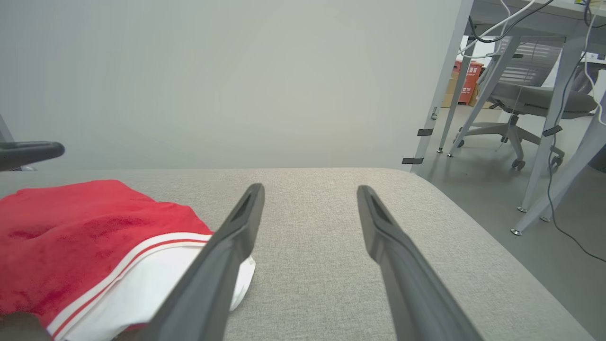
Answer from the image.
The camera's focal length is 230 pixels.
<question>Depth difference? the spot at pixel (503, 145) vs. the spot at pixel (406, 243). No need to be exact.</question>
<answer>Something like 1.64 m.</answer>
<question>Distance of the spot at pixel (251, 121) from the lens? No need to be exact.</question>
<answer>It's 0.62 m away.</answer>
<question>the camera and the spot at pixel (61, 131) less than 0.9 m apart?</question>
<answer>Yes</answer>
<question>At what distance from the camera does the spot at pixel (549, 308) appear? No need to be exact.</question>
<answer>Somewhere near 0.23 m.</answer>
